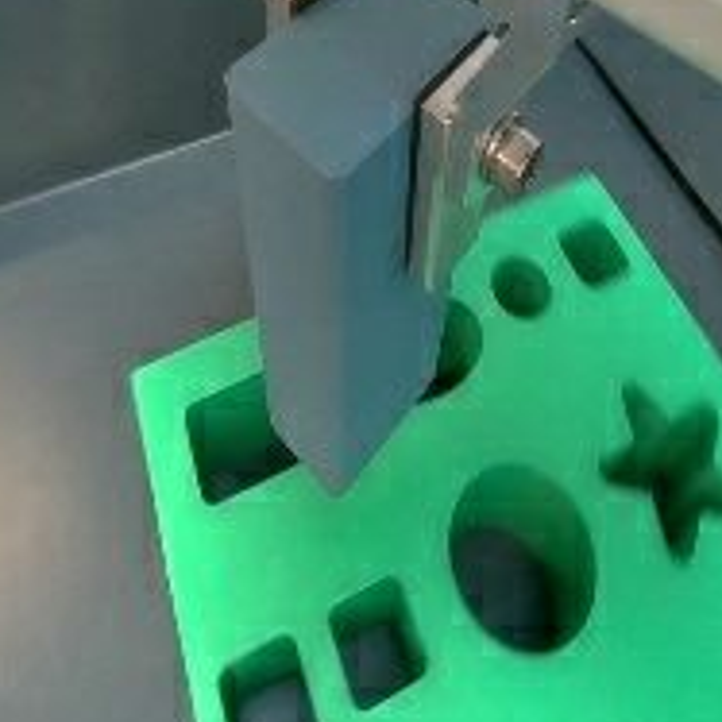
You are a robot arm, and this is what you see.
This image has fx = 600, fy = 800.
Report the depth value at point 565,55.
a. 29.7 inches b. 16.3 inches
b.

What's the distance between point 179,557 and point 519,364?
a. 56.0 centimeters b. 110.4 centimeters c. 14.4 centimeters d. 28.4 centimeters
c.

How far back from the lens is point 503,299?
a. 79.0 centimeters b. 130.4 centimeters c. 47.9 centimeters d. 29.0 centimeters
d.

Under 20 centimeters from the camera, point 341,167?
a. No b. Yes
b.

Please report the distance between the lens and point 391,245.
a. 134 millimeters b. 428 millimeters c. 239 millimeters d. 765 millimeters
a.

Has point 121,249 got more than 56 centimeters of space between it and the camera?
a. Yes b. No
b.

